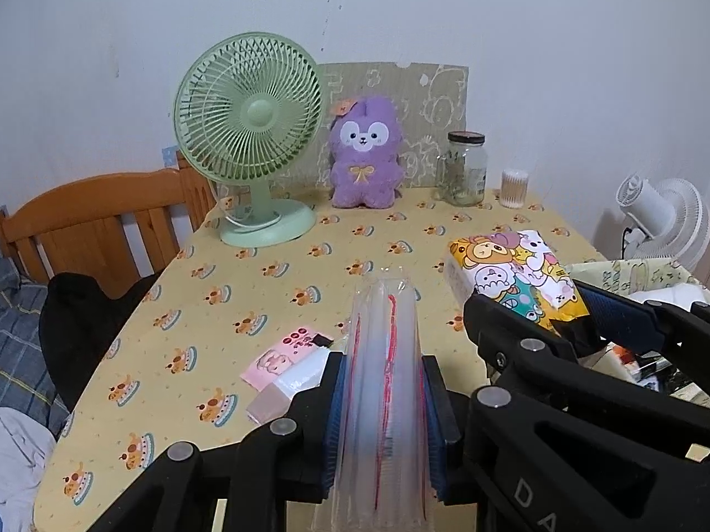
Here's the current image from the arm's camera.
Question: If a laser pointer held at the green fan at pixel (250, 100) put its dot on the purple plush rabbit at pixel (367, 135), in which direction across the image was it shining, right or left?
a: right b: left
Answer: a

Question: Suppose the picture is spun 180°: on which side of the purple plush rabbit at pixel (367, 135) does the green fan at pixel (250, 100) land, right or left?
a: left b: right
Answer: b

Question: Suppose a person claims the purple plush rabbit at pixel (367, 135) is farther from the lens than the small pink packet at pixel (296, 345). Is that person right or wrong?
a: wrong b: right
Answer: b

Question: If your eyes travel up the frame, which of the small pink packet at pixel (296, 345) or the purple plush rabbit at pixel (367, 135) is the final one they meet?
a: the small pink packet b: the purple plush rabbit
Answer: b

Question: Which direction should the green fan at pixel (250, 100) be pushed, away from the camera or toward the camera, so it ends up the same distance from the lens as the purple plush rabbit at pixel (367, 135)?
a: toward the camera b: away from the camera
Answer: b

